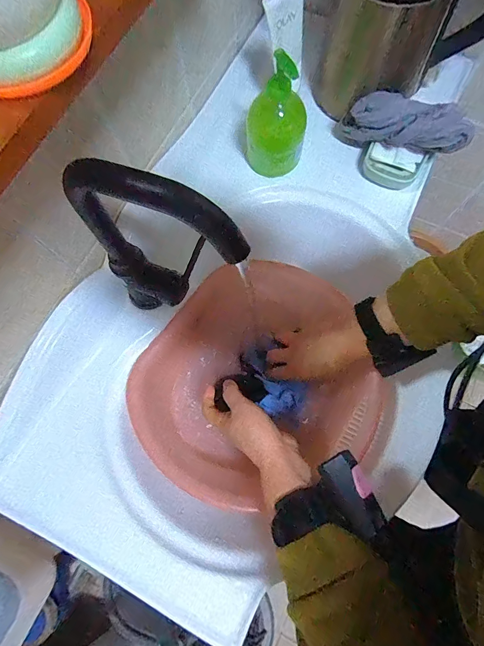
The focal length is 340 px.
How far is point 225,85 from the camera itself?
0.54m

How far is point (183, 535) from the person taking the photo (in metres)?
0.41

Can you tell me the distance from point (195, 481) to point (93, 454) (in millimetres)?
139

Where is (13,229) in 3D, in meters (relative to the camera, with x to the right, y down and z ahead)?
(-0.218, -0.090, 0.325)

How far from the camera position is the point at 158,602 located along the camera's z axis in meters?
0.38

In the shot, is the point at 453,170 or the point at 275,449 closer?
the point at 275,449

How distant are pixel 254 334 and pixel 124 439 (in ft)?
0.81

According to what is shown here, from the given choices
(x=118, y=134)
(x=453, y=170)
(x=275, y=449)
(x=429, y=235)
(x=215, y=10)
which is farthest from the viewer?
(x=429, y=235)

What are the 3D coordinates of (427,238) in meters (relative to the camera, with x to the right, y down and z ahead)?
(0.508, -0.232, 0.937)

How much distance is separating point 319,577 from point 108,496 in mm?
264

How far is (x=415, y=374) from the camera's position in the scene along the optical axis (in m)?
0.47

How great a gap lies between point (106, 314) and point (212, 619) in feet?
1.25

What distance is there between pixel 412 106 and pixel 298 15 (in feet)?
0.64

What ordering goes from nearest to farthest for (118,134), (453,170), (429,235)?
(118,134), (453,170), (429,235)

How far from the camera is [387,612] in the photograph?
0.27m

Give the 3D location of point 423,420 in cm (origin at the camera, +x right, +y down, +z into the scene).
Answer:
(23.8, 12.8, 44.9)

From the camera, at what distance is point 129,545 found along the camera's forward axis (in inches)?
15.45

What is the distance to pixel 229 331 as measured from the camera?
0.56 metres

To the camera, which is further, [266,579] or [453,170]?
[453,170]

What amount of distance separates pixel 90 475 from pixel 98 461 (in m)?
0.02

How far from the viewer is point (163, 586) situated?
14.91 inches

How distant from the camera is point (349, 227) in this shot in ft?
1.73

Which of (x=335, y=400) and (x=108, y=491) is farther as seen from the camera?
(x=335, y=400)
